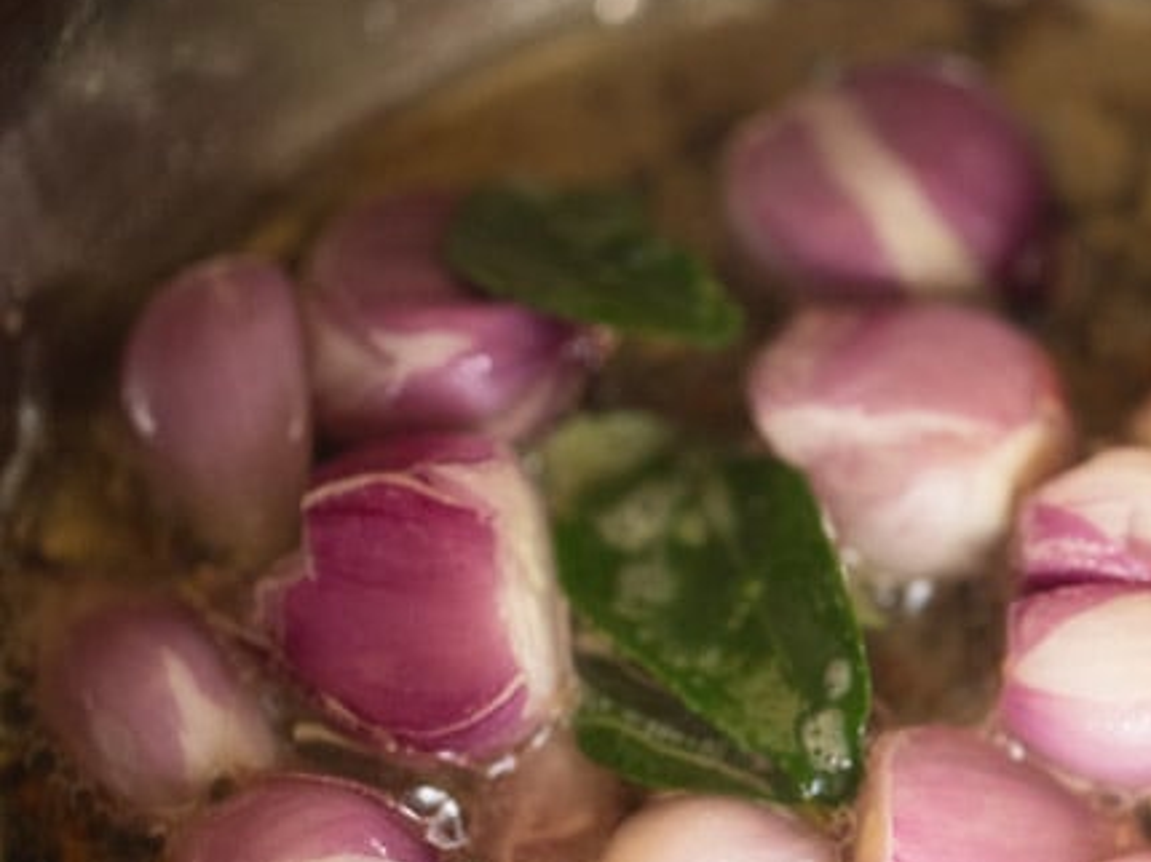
1. Depth reading at the curry leaf at [724, 600]?
a: 13.8 centimeters b: 6.4 centimeters c: 64.4 centimeters d: 29.9 centimeters
d
2. Please report the distance between the lens and the spot at pixel [319, 25].
a: 34.5 centimeters b: 72.7 centimeters c: 152.8 centimeters
a
3. Tell me how far into the scene the spot at pixel [568, 295] sits, measured from the camera.
a: 18.2 centimeters b: 31.3 centimeters c: 10.6 centimeters
b
4. The spot at pixel [467, 303]: more than 70 centimeters from the lens or not?
a: No b: Yes
a
5. Depth of the spot at pixel [9, 135] from the viewer?
a: 31.9 centimeters b: 17.1 centimeters
a
